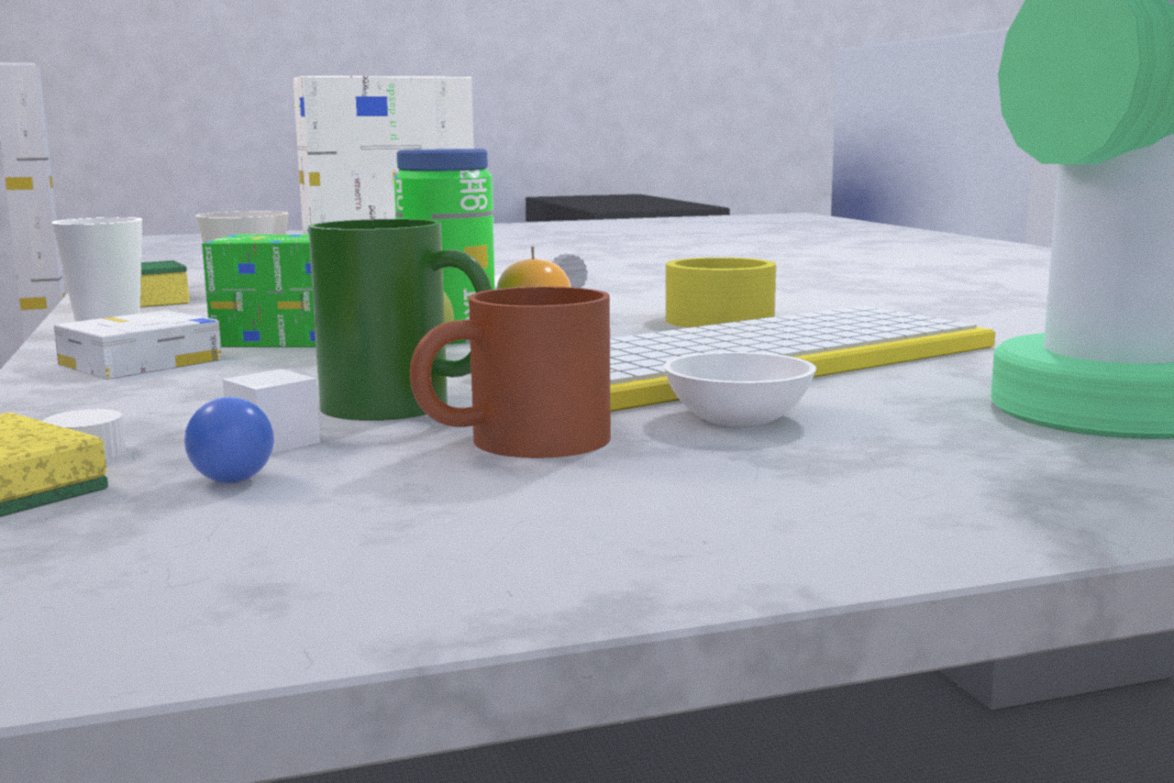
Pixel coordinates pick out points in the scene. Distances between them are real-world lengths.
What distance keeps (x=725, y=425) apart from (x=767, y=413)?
26 mm

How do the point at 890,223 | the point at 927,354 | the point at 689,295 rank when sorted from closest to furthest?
the point at 927,354, the point at 689,295, the point at 890,223

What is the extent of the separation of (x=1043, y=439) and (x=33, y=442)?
1.606 feet

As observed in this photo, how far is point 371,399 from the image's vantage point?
0.649 metres

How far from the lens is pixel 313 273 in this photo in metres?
0.654

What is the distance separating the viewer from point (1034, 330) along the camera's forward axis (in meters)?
0.911

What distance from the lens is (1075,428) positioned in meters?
0.609

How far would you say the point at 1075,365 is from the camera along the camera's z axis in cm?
61.1

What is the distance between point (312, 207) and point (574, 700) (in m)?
0.850

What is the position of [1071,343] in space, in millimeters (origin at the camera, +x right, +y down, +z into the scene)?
(263, -26, 630)

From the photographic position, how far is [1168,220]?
0.597m

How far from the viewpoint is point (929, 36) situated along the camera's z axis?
4086 millimetres

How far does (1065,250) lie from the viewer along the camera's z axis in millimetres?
628

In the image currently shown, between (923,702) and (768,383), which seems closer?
(768,383)

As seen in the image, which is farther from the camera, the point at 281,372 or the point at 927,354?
the point at 927,354

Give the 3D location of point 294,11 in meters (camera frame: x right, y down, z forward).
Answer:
(-0.888, -1.156, 3.534)

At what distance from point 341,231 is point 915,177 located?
6.206 feet
